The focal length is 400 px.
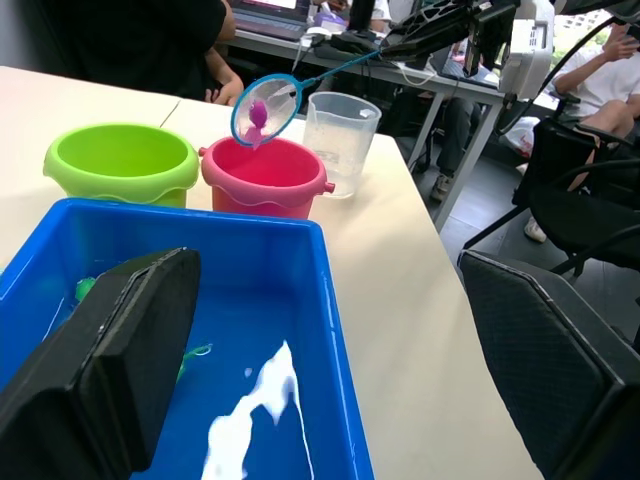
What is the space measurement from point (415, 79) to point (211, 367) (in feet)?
3.041

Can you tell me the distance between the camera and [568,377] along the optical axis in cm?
6.2

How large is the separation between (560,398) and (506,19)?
30.8 cm

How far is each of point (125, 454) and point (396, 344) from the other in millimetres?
275

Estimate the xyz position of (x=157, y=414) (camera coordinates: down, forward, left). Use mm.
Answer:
(33, 73, 30)

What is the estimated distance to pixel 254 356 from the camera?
0.892 ft

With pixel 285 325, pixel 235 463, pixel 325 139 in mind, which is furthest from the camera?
pixel 325 139

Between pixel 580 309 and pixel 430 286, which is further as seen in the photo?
pixel 430 286

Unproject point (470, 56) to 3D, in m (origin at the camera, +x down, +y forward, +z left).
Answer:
(-0.150, 0.319, -0.125)

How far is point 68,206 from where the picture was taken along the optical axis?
0.267m

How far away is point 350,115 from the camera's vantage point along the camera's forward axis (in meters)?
0.509

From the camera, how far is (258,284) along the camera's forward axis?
319 millimetres

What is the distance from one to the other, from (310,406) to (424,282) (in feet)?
0.684

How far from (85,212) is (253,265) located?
0.408ft

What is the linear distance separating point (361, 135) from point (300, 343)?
269mm

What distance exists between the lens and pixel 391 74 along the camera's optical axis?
0.979 meters

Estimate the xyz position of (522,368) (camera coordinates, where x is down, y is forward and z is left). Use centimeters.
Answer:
(2.4, 7.4, -3.9)

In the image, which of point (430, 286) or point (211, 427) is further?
point (430, 286)

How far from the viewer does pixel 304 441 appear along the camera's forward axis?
9.08 inches

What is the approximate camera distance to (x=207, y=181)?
0.343 metres

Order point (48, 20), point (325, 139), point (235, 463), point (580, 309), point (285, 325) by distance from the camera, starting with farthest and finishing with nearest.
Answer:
1. point (48, 20)
2. point (325, 139)
3. point (285, 325)
4. point (235, 463)
5. point (580, 309)

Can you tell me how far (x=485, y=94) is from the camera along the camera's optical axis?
1027mm
